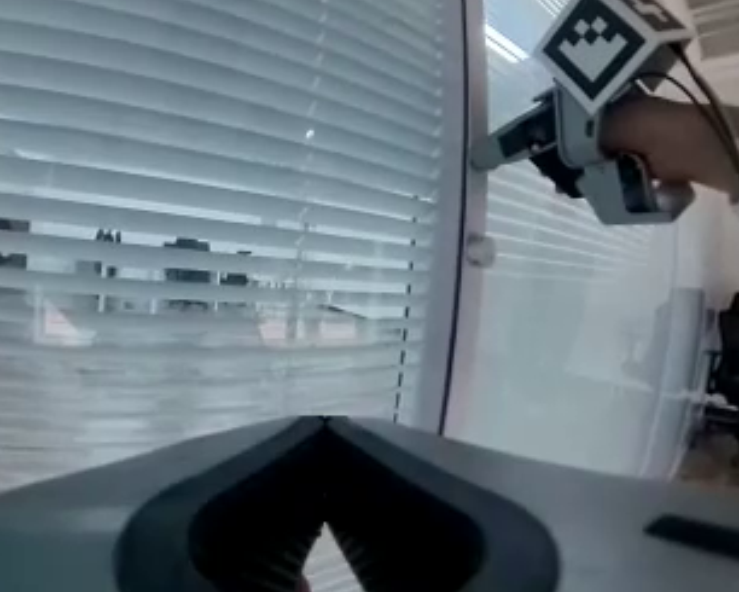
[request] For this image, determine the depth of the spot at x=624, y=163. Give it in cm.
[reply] 21.9cm
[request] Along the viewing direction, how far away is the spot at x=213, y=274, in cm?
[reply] 24.9cm
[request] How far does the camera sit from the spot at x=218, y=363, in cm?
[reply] 26.1cm
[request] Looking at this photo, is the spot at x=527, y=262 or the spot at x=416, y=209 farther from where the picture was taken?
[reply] The spot at x=527, y=262
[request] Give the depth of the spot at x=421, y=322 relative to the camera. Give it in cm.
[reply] 37.1cm
